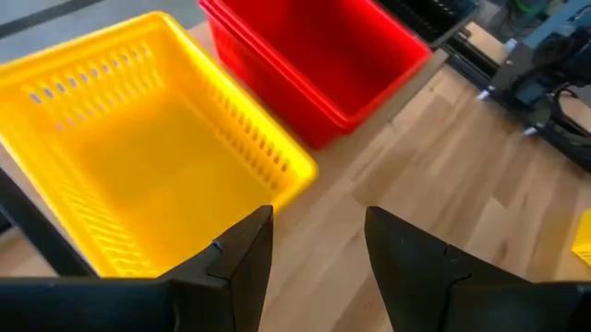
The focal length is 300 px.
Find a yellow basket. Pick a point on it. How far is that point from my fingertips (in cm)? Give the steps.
Where the fingertips would meet: at (325, 221), depth ≈ 11.0 cm
Yellow basket: at (152, 153), depth ≈ 21.8 cm
Ahead = object depth − fingertip depth = 21.8 − 11.0 = 10.8 cm
Right of the fingertips ≈ -11.6 cm
Down from the fingertips ≈ -3.0 cm
Total distance = √(ahead² + right² + down²) = √(10.8² + (-11.6)² + (-3.0)²) = 16.1 cm
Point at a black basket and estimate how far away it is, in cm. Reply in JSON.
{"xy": [434, 17], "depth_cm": 33.1}
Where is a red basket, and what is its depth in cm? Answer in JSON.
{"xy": [323, 54], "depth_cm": 29.7}
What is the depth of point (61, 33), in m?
1.333
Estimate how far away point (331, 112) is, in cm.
19.3
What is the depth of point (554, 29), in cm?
49.1
